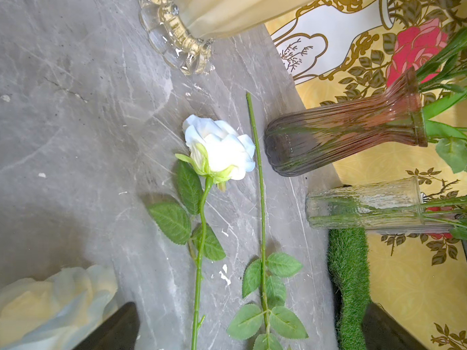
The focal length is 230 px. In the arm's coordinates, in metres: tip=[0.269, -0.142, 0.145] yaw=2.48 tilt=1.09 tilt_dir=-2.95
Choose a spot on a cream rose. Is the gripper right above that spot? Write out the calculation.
Cream rose: at (17, 324)
Where the gripper would land: (107, 286)
Gap right in the picture ≈ -0.056 m
Gap up in the picture ≈ -0.007 m
Picture right, in the arm's axes = (cos(yaw), sin(yaw)) = (cos(2.48), sin(2.48)) = (-0.789, 0.614)
Picture up, in the arm's axes = (-sin(yaw), cos(yaw)) = (-0.614, -0.789)
Move = gap right * picture right + gap up * picture up = -0.056 * (-0.789, 0.614) + (-0.007) * (-0.614, -0.789) = (0.048, -0.029) m
Target = tip + move = (0.269, -0.142) + (0.048, -0.029) = (0.317, -0.171) m
Distance to move = sqrt(0.048^2 + (-0.029)^2) = 0.056 m
Lined up (within 0.02 m)? 0.056 >= 0.02, so no
